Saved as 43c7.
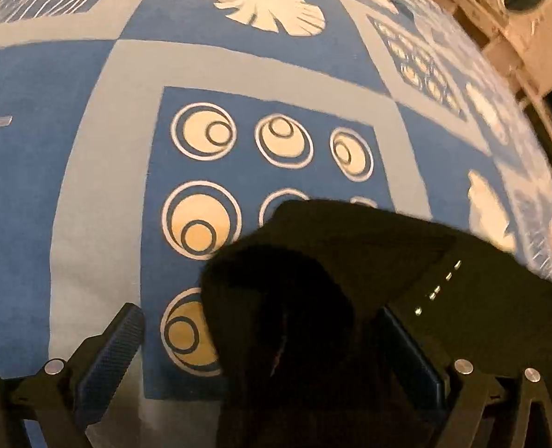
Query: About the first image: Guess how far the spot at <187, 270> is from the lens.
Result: 0.117 m
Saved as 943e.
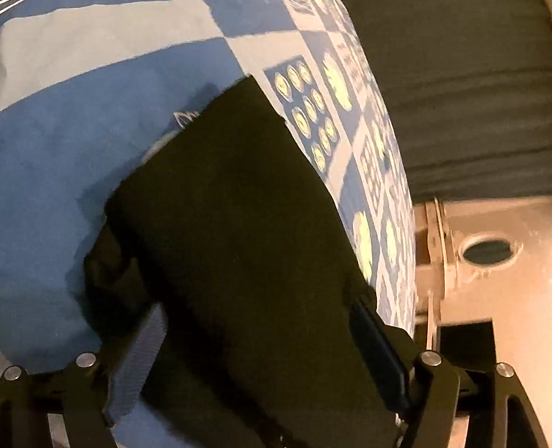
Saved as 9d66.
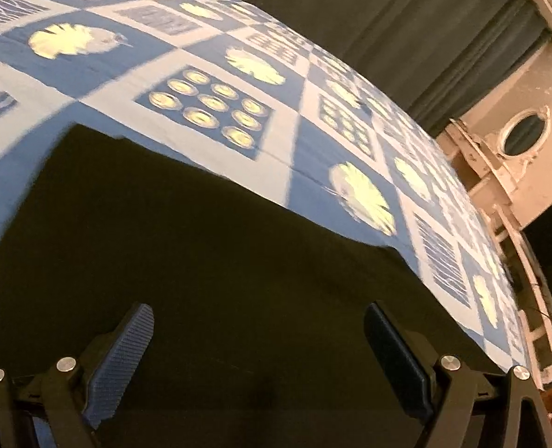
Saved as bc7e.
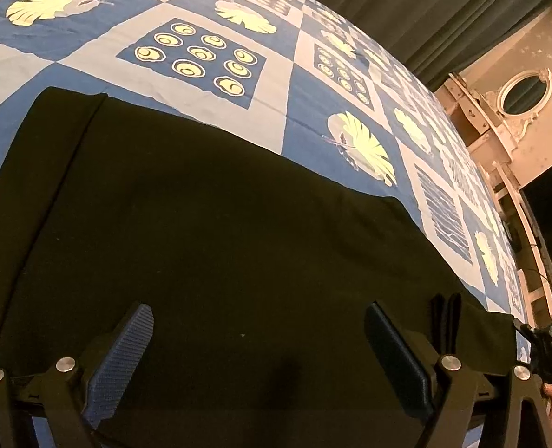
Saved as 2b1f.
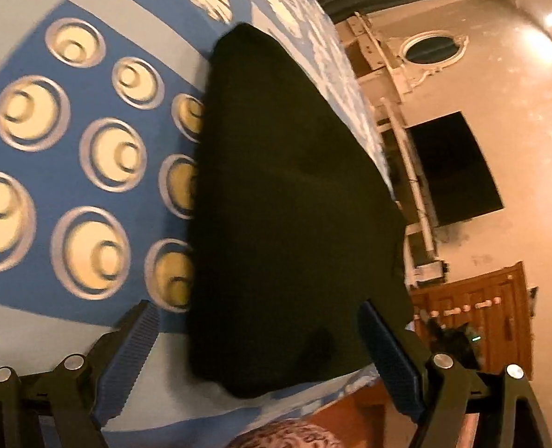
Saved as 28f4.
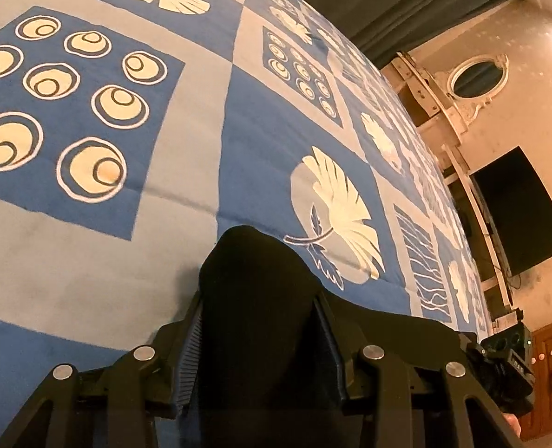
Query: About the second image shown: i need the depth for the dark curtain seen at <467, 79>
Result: 2.160 m
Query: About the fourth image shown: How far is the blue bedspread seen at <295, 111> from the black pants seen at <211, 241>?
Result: 0.222 m
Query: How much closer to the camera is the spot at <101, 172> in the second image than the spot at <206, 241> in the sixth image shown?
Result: 0.035 m
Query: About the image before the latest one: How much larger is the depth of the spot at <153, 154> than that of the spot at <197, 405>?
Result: 0.022 m
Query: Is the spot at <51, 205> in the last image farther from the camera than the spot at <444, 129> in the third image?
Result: Nope
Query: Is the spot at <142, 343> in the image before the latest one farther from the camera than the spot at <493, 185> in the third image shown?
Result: Nope
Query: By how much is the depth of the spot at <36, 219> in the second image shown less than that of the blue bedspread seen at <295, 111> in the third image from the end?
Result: 0.237 m
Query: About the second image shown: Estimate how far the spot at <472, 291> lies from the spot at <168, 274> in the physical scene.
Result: 3.063 m
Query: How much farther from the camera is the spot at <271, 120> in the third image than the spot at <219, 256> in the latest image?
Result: 0.267 m
